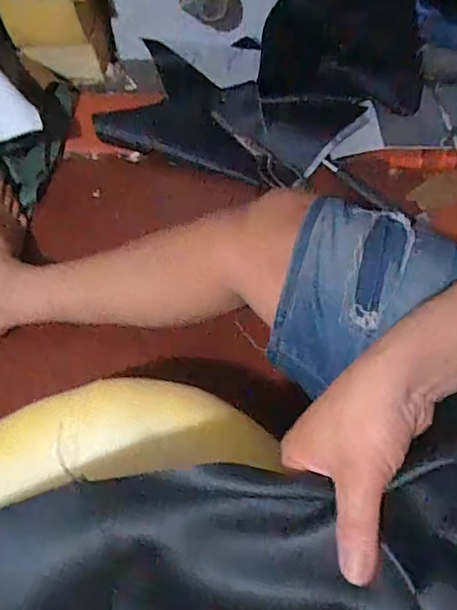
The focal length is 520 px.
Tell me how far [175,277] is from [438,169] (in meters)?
0.46

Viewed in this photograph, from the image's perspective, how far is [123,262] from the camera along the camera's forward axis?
0.60m

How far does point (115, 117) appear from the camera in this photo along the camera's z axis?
32.28 inches

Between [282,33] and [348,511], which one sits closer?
[348,511]

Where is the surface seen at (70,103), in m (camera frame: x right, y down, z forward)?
(-0.265, -0.329, 0.848)

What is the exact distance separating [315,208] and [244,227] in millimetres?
78

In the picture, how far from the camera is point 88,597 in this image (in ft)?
1.15

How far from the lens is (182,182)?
32.83 inches

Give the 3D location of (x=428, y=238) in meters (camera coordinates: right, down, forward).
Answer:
(0.185, -0.060, 0.505)

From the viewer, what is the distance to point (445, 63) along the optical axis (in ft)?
2.78

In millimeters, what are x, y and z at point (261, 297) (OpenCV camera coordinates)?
(33, -6, 556)

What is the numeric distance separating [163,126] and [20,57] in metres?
0.25

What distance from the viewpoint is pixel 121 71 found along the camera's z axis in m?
0.87

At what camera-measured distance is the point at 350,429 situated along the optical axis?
326mm

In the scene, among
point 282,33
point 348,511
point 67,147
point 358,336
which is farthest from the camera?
point 67,147

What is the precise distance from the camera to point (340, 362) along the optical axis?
0.50 meters

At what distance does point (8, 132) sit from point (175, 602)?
24.85 inches

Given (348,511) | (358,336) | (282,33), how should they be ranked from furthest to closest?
1. (282,33)
2. (358,336)
3. (348,511)

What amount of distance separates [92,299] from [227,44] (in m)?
0.50

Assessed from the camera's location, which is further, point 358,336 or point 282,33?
point 282,33

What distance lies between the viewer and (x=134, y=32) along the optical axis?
0.86 meters

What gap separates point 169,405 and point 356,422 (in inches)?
9.50

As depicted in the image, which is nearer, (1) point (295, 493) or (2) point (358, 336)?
(1) point (295, 493)
